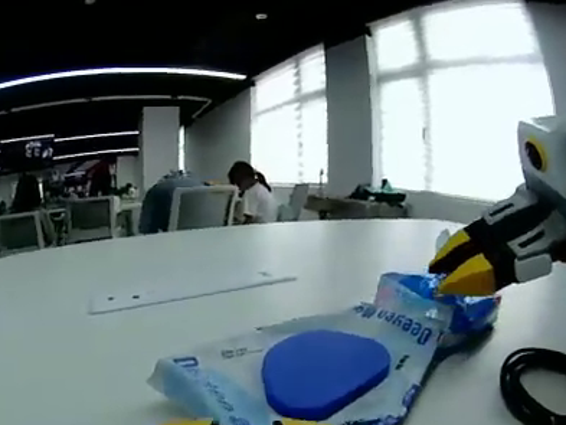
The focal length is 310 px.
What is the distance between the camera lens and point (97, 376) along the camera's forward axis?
0.590 feet

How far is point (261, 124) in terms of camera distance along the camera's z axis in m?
4.822

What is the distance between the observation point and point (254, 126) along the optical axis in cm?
494.3

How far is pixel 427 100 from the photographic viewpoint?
94.96 inches

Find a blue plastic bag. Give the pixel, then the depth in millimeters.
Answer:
[473, 321], 232 millimeters

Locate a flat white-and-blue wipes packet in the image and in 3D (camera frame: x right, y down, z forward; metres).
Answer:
(216, 382), at (-0.040, 0.104, 0.163)

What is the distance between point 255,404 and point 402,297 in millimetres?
178

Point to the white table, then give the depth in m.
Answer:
(43,346), 0.209 m

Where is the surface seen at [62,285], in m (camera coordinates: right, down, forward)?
(-0.357, 0.102, 0.391)

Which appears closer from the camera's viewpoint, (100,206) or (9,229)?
(9,229)

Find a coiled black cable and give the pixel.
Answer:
(555, 396)

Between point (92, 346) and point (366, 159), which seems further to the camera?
point (366, 159)

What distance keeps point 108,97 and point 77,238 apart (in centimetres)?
339.7

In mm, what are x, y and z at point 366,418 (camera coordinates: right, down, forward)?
(53, 118, 145)

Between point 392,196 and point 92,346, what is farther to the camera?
point 392,196

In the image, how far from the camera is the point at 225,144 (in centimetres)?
557.0

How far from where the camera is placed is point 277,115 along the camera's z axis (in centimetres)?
445.1

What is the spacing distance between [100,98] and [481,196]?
5.693m

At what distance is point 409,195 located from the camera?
100.04 inches

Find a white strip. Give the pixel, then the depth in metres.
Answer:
(180,296), 0.368 metres

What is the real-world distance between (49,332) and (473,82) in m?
2.818

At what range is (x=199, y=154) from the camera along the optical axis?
20.606 feet
